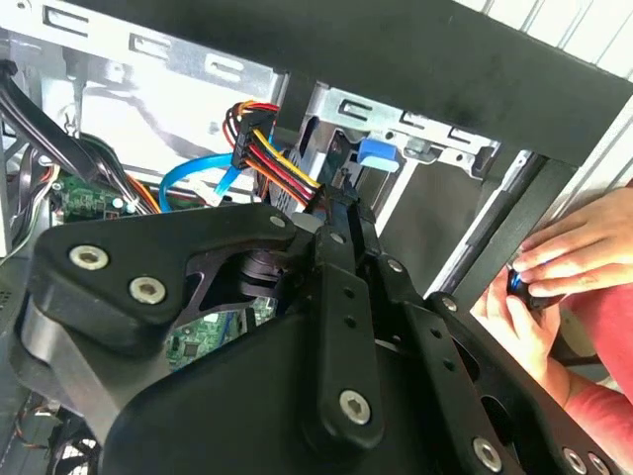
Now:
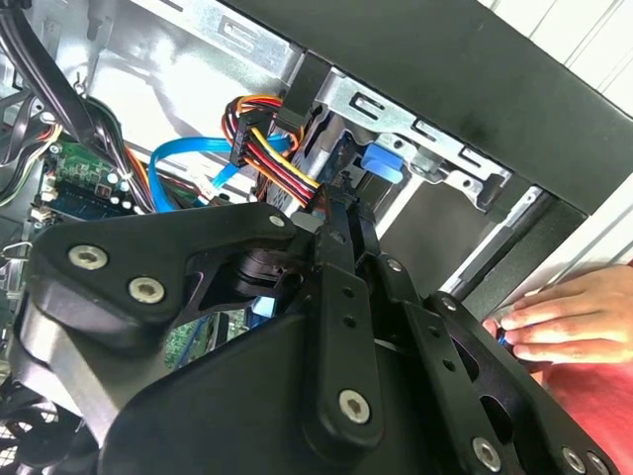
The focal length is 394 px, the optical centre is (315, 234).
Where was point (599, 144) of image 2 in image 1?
[579, 102]
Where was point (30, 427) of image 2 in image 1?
[93, 442]
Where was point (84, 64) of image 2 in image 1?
[71, 104]
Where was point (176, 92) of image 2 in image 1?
[160, 107]
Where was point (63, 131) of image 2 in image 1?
[61, 168]
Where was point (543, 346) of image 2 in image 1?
[556, 282]
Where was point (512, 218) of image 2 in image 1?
[507, 182]
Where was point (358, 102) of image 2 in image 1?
[346, 108]
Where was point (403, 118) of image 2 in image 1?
[390, 114]
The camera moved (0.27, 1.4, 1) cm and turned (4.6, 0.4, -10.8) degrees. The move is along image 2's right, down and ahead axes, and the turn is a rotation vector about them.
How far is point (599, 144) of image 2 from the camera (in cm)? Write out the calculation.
In image 1: (579, 102)
Lens distortion: small
Without the rotation = (579, 102) rotated by (-4.6, -0.4, 10.8) degrees = (587, 187)
Parallax in y = 187 - 144 = 43 px
Pixels from centre = 187 - 234 = -47 px
Depth = (focal length * move down - pixels from centre * move ahead) / parallax = (394 * 1.4 - (-47) * 1) / 43 = (551.6 - (-47)) / 43 = 598.6 / 43 = 13.9 cm
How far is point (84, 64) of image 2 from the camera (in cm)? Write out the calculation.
In image 1: (71, 104)
Lens distortion: small
Without the rotation = (71, 104) rotated by (-4.6, -0.4, 10.8) degrees = (99, 95)
Parallax in y = 95 - 64 = 31 px
Pixels from centre = 95 - 234 = -139 px
Depth = (focal length * move down - pixels from centre * move ahead) / parallax = (394 * 1.4 - (-139) * 1) / 31 = (551.6 - (-139)) / 31 = 690.6 / 31 = 22.3 cm
